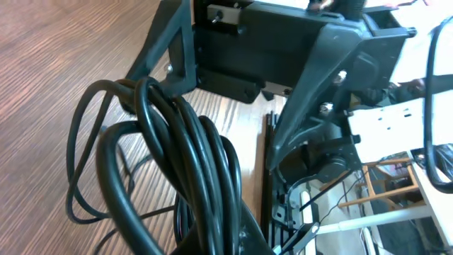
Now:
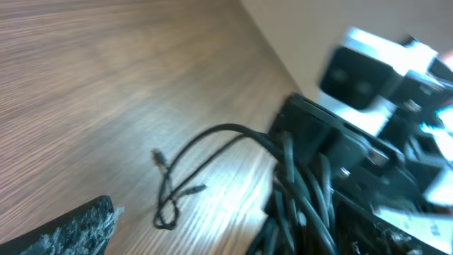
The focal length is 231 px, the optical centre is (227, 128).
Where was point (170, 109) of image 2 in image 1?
[103, 73]
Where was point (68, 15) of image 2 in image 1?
out of view
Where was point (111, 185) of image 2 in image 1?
[51, 172]
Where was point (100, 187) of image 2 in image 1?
[38, 178]
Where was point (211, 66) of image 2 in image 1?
[142, 14]
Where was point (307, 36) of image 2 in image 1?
out of view
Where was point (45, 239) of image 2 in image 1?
on the gripper
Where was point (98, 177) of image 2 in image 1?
[31, 168]
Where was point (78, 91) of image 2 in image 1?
out of view
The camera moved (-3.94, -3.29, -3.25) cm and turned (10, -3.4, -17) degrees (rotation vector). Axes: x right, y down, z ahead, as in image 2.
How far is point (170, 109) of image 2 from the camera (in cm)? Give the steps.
Same point in image 1: (103, 73)
Lens distortion: small
With the camera's turn undone = (103, 73) rotated by (-10, 3.4, 17) degrees = (138, 85)
Parallax in x = 138 - 170 = -32 px
Pixels from centre = 138 - 227 = -89 px
Depth = (focal length * move right - pixels from centre * move ahead) / parallax = (231 * (-3.94) - (-89) * (-3.25)) / (-32) = (-910.14 - 289.25) / (-32) = -1199.39 / (-32) = 37.5 cm
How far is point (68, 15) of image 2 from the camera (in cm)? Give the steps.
Same point in image 1: out of view, so can't triangulate
Depth by eye ~ 30.1 cm
